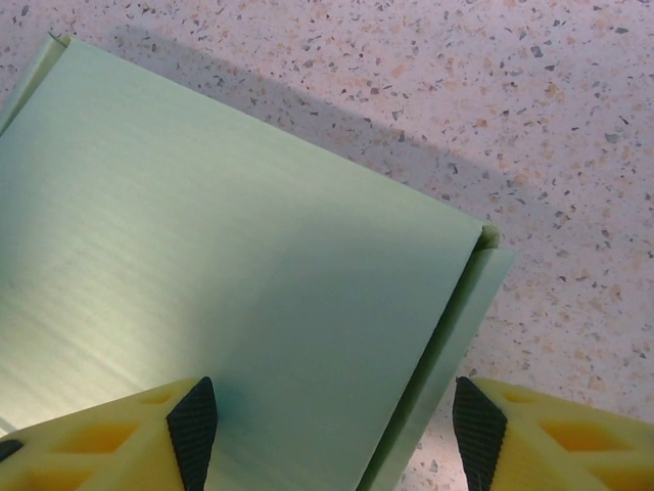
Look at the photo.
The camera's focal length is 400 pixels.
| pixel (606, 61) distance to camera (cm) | 13.8 |
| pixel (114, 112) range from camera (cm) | 12.2 |
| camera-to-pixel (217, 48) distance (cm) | 16.4 |
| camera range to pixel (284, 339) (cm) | 10.5 |
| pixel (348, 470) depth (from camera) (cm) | 9.7 |
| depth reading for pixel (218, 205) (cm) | 11.4 |
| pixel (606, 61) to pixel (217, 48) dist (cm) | 14.6 |
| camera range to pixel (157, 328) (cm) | 10.9 |
